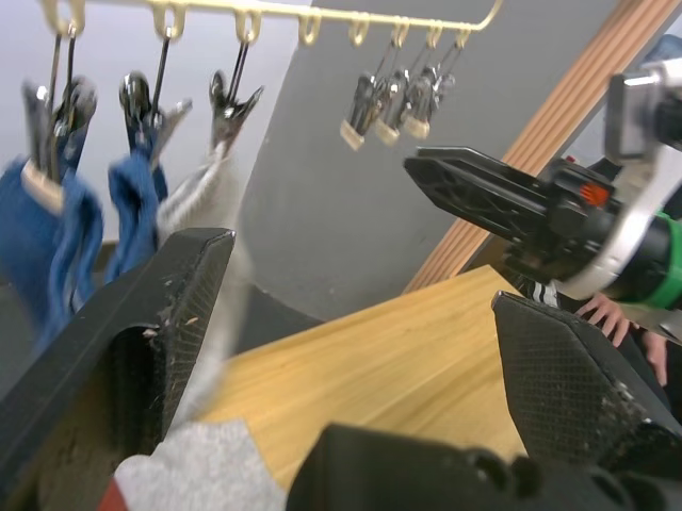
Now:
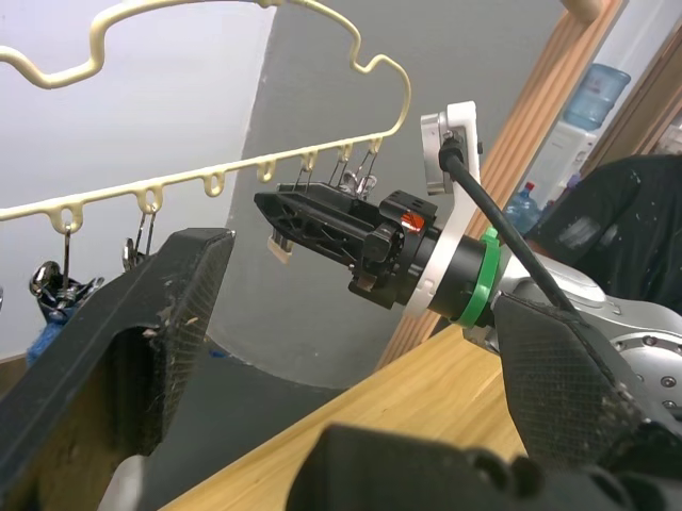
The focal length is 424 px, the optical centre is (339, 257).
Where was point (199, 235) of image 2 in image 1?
on the gripper
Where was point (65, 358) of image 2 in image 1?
on the gripper
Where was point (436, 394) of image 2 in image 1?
[459, 325]
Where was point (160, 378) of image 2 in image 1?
on the gripper
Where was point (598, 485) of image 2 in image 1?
on the gripper
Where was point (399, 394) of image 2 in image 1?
[422, 319]
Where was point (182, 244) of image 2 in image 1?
on the gripper
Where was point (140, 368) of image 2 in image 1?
on the gripper
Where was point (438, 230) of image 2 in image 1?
moved
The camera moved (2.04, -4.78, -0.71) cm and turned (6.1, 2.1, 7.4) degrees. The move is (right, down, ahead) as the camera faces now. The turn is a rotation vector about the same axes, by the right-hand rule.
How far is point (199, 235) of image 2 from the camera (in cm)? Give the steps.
Match in image 1: it moves with the camera, so can't triangulate
Depth by eye ≈ 8.5 cm
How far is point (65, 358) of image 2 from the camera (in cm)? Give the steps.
Match in image 1: it moves with the camera, so can't triangulate
Depth by eye ≈ 6.5 cm
